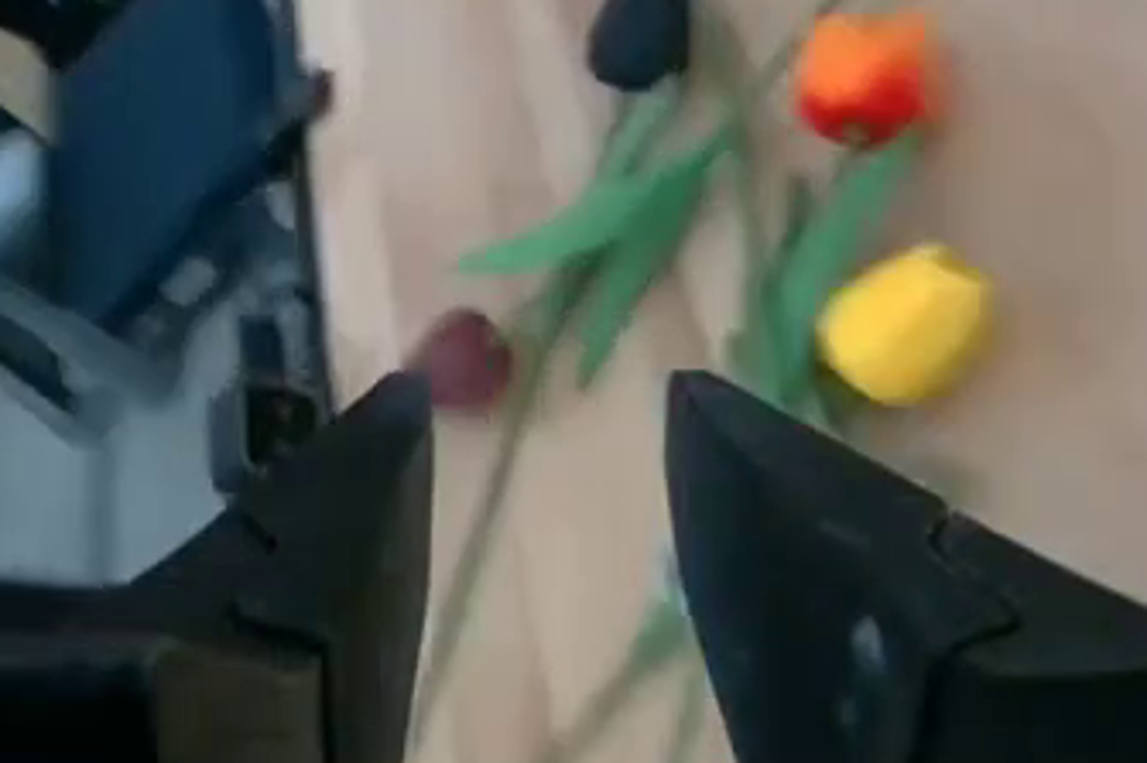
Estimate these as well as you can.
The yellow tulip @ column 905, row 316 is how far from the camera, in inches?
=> 11.3 inches
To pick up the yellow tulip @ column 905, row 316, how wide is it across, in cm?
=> 4.2 centimeters
